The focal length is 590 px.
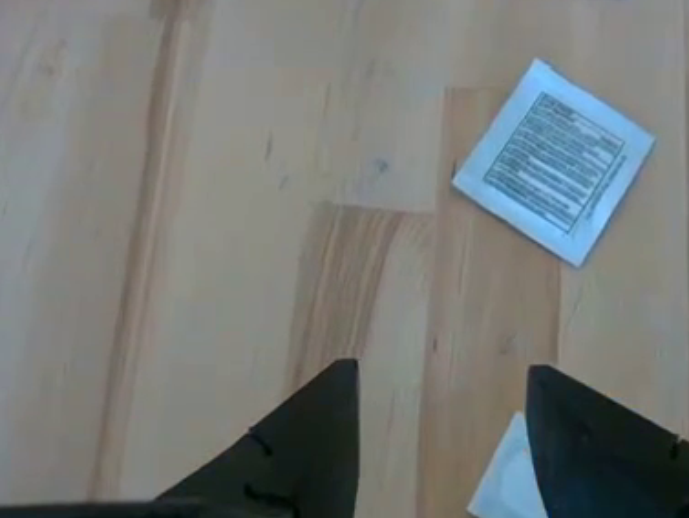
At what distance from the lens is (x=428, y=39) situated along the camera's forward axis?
0.707ft

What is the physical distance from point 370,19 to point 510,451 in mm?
158

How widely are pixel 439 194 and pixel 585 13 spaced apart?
0.295ft

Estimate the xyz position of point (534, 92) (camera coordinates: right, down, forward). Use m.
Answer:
(0.068, -0.059, 0.208)

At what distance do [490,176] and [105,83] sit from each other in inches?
5.49

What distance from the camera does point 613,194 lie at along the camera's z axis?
197 mm

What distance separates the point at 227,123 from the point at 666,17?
0.165 metres

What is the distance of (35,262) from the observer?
204 mm

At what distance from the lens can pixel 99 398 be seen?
0.630 feet

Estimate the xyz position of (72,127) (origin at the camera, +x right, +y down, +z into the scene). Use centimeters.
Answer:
(-9.4, -4.5, 21.5)

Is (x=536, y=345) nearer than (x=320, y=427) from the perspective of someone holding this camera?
No

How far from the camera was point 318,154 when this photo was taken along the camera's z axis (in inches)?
8.16

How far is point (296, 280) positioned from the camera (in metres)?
0.197

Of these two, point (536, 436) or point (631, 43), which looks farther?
point (631, 43)

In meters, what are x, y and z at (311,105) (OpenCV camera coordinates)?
(-0.011, -0.054, 0.212)

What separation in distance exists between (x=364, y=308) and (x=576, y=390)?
108mm

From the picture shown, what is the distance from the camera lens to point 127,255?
0.666 ft

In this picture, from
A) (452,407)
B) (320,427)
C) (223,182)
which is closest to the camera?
(320,427)

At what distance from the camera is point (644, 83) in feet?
0.676

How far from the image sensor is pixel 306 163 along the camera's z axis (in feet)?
0.678

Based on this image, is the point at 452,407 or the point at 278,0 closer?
the point at 452,407

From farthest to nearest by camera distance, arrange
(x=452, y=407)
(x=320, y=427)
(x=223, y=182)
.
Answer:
(x=223, y=182), (x=452, y=407), (x=320, y=427)

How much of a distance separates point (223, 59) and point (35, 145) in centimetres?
7.1
